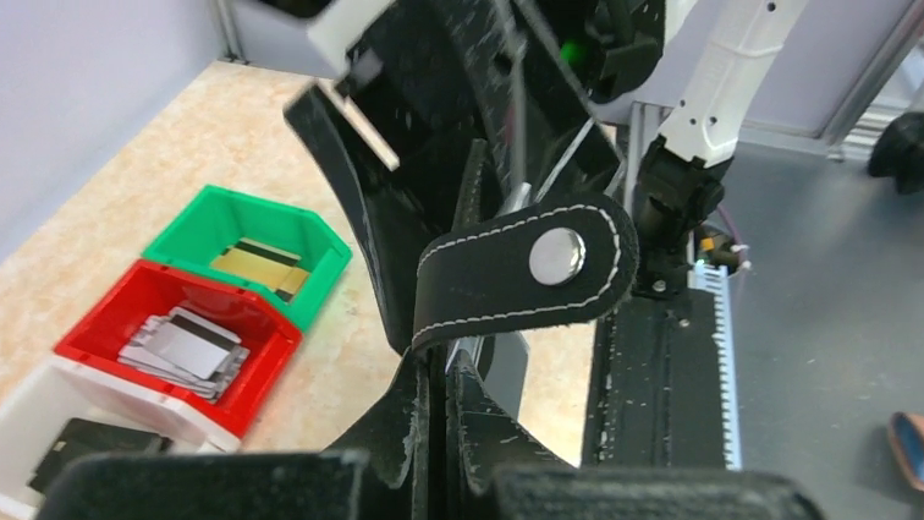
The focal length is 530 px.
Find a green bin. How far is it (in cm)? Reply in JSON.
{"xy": [224, 217], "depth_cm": 61.4}
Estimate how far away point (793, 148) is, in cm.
79.4
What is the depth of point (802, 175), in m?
0.753
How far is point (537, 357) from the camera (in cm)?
56.4
